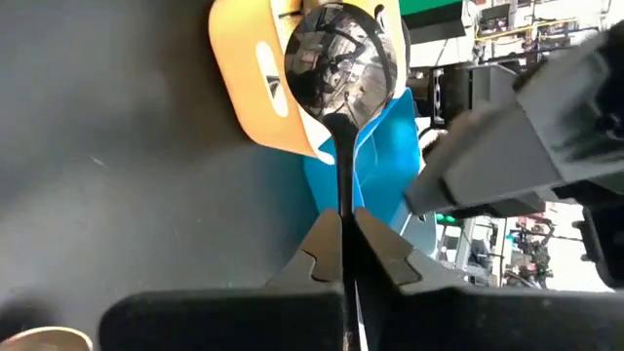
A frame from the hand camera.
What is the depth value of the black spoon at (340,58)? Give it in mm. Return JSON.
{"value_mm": 93}

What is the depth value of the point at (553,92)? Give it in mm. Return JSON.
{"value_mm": 110}

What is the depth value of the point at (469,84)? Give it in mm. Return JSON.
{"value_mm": 399}

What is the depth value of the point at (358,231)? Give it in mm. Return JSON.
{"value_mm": 86}

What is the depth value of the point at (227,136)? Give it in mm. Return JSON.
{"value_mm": 258}

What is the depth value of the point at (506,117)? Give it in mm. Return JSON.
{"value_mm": 111}

